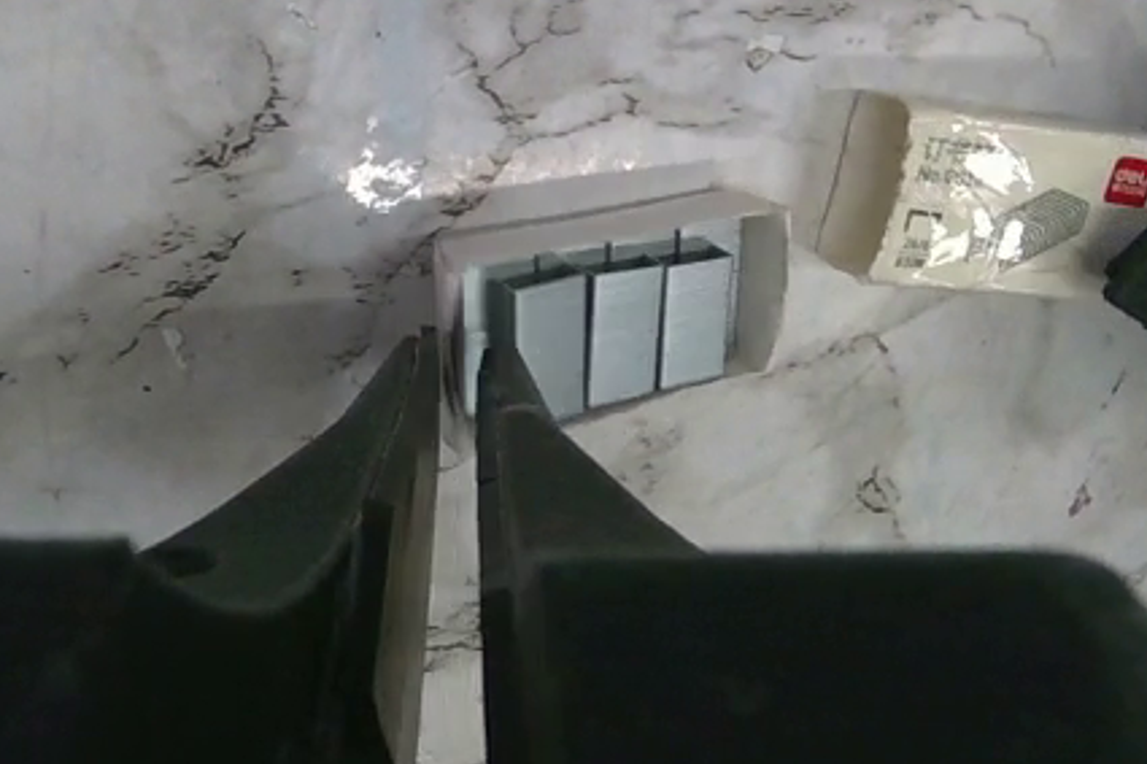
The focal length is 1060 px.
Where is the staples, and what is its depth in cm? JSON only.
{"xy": [622, 322], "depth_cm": 16.0}
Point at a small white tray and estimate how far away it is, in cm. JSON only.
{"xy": [757, 265], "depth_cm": 16.9}
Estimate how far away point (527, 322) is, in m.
0.152
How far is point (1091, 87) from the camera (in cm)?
20.7
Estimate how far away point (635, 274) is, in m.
0.159
